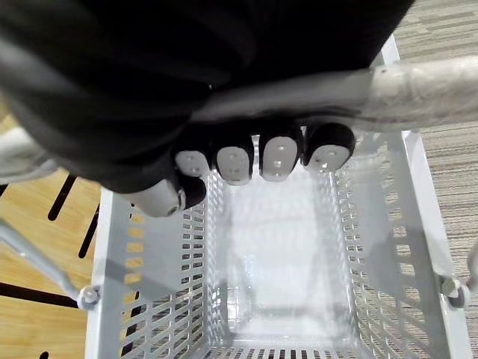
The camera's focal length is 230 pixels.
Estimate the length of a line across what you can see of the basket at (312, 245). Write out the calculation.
True size ≈ 24.4 cm
Edges: (96, 245), (447, 245)
Apparent size = 447 - 96 = 351 px
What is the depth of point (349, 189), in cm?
29.8
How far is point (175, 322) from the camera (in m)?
0.263
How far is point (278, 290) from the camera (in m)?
0.336
